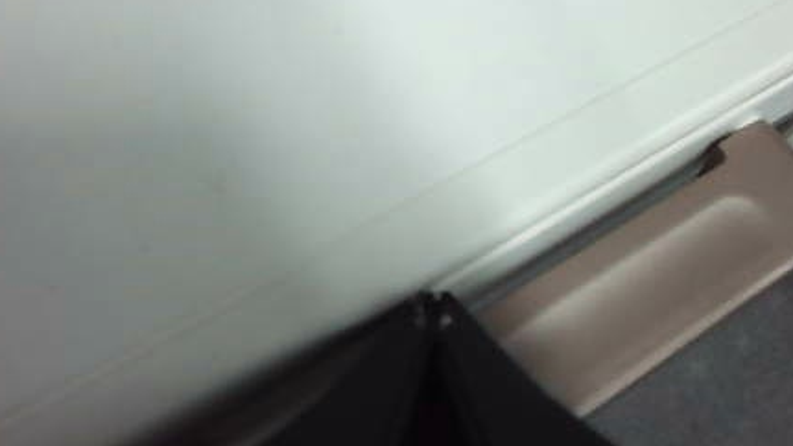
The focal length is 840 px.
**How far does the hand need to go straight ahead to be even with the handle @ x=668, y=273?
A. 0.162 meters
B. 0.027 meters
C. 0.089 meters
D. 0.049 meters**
B.

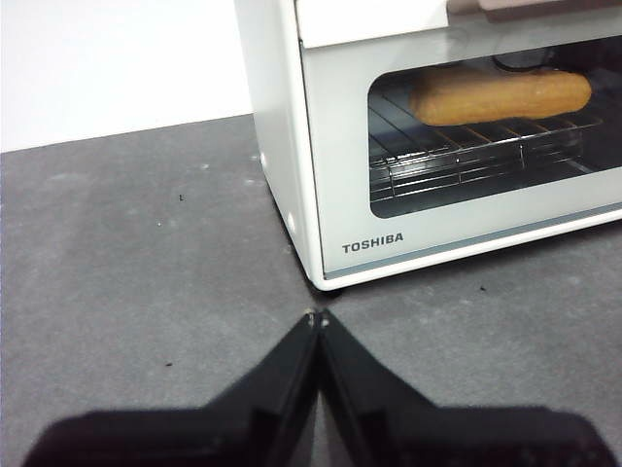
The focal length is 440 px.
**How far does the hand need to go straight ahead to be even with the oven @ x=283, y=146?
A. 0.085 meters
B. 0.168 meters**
B.

